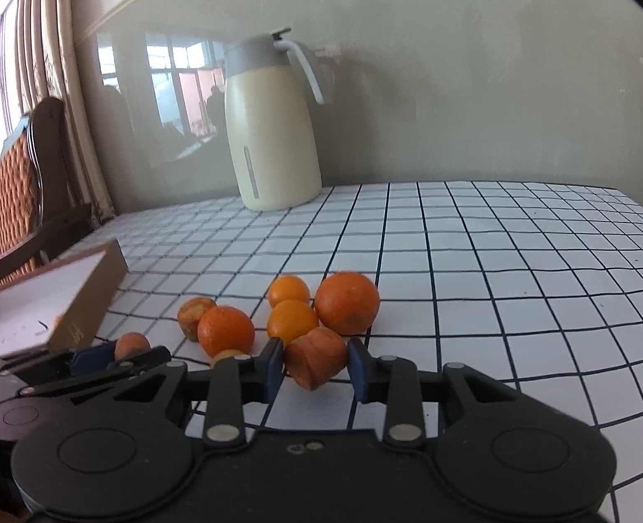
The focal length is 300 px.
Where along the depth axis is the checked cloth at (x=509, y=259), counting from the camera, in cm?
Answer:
approx. 25 centimeters
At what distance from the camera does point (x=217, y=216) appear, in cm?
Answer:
approx. 49 centimeters
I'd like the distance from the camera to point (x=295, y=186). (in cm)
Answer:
approx. 45 centimeters
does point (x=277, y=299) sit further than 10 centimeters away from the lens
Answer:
yes
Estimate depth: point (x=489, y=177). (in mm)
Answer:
approx. 475 millimeters
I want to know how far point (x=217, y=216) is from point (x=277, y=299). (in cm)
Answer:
approx. 32 centimeters
